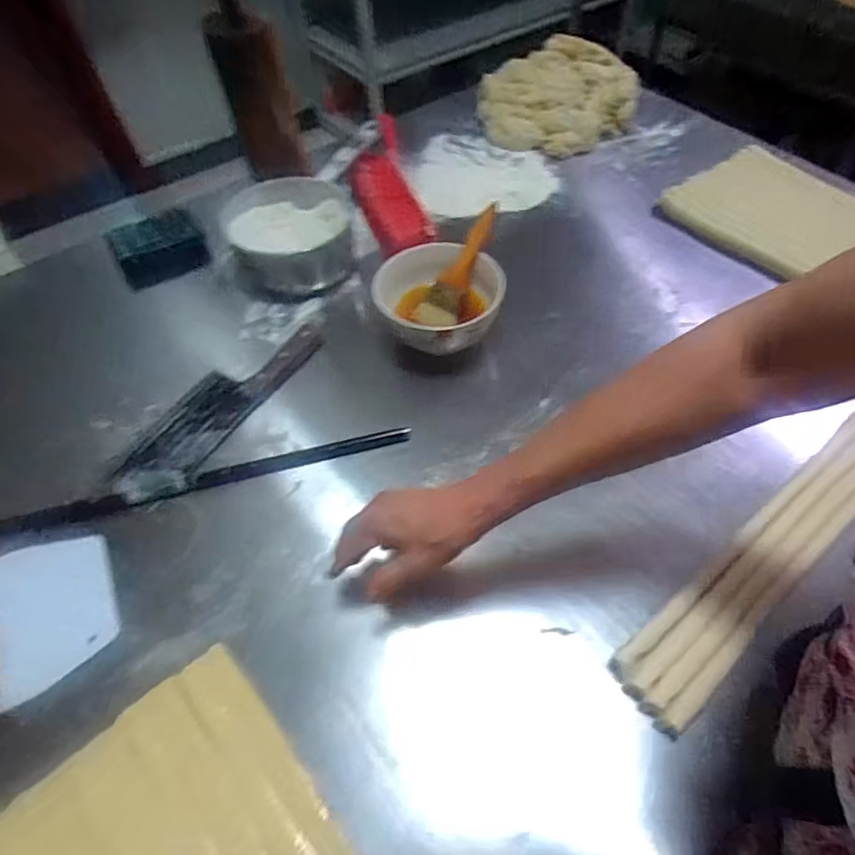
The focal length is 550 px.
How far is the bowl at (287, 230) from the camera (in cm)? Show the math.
Edges: (223, 236), (355, 236)
Physical span across the line of sight ≈ 17.9 cm
Apparent span = 355 - 223 = 132 px
Depth = focal length · physical span / apparent span = 550 · 17.9 / 132 = 74.6 cm
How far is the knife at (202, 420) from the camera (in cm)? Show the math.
Edges: (131, 500), (315, 317)
Physical span across the line of sight ≈ 29.9 cm
Apparent span = √((315 - 131)² + (500 - 317)²) = 260 px
Depth = focal length · physical span / apparent span = 550 · 29.9 / 260 = 63.2 cm
